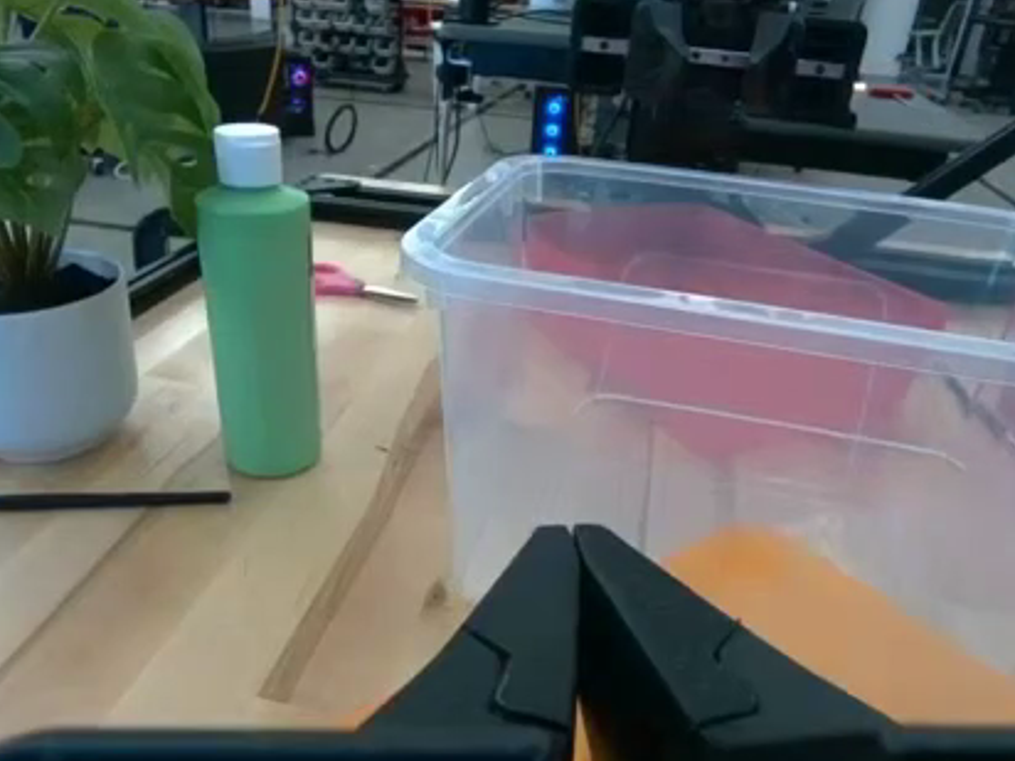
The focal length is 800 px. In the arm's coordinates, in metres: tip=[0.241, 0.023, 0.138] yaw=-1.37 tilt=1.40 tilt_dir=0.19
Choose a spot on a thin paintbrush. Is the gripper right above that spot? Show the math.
Thin paintbrush: at (50, 498)
Going straight down, the gripper lands: below the picture
Gap right in the picture ≈ -0.212 m
Gap up in the picture ≈ 0.218 m
Picture right, in the arm's axes = (cos(yaw), sin(yaw)) = (cos(-1.37), sin(-1.37)) = (0.199, -0.980)
Picture up, in the arm's axes = (-sin(yaw), cos(yaw)) = (0.980, 0.199)
Move = gap right × picture right + gap up × picture up = -0.212 × (0.199, -0.980) + 0.218 × (0.980, 0.199) = (0.171, 0.251) m
Target = tip + move = (0.241, 0.023) + (0.171, 0.251) = (0.412, 0.274) m
Length of the move = √(0.171² + 0.251²) = 0.304 m
Lined up (within 0.02 m)? 0.304 ≥ 0.02, so no
